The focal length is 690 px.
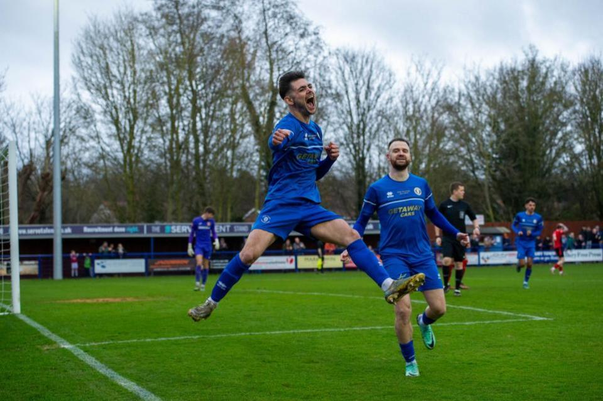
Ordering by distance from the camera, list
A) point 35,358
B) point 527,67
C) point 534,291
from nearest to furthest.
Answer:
1. point 35,358
2. point 534,291
3. point 527,67

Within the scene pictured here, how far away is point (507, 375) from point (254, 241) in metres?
2.57

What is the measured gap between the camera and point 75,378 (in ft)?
20.5

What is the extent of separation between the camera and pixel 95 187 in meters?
49.5

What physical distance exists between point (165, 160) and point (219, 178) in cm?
350

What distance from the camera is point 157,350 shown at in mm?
7816

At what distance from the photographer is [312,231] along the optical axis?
20.9 ft

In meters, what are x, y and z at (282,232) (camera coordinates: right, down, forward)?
(-0.17, 0.29, 6.30)

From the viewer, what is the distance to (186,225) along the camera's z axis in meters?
37.1

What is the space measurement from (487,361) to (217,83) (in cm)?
3523

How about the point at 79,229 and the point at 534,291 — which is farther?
the point at 79,229

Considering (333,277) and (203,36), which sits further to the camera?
(203,36)

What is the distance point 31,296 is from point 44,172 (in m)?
28.3

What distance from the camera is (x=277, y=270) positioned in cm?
3666

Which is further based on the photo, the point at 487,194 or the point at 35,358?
the point at 487,194

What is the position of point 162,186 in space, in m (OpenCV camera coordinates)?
(-8.94, -0.89, 44.66)

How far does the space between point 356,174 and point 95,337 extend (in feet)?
147

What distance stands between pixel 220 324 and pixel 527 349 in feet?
14.9

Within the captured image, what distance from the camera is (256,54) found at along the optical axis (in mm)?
40281

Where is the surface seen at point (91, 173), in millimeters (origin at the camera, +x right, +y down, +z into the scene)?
(-14135, -1817, 46562)

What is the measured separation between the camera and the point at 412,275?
651 centimetres

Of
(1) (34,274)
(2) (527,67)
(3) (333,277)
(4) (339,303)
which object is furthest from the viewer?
(2) (527,67)

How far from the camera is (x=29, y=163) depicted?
45.1 m
